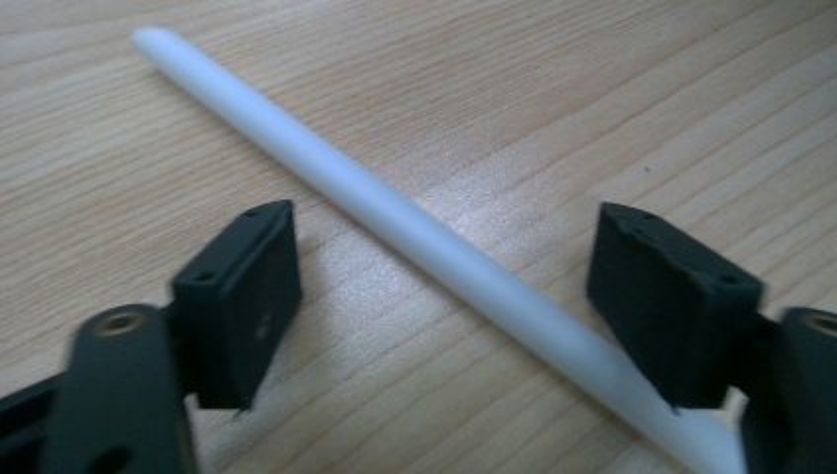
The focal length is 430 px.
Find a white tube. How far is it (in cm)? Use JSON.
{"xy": [689, 433], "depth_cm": 7.9}
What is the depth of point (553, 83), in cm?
12.5
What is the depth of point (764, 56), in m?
0.130
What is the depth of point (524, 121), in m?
0.121
